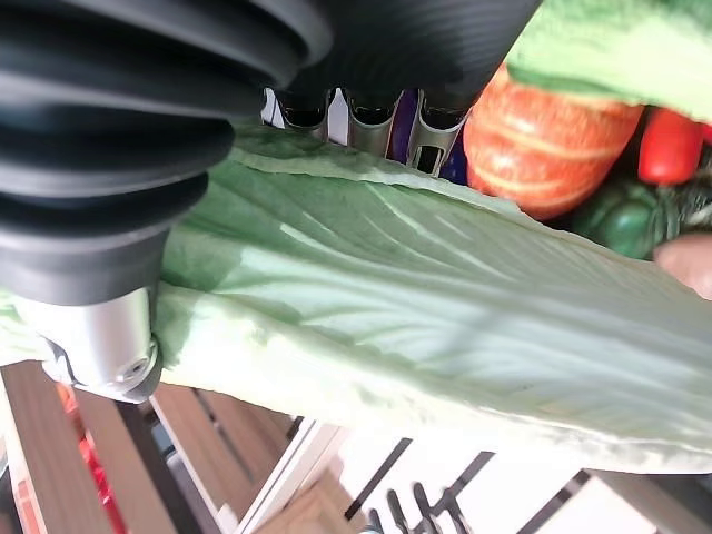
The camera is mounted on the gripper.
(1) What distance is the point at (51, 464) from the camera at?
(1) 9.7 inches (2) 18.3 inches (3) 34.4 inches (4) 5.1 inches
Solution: 2
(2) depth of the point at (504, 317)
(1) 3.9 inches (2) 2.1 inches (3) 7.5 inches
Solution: 1
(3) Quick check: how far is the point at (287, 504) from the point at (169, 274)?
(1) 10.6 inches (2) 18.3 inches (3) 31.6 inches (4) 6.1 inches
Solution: 2
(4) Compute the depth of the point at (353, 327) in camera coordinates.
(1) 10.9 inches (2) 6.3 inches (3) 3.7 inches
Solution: 3
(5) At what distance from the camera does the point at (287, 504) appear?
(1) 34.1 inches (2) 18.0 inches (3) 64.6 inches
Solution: 2
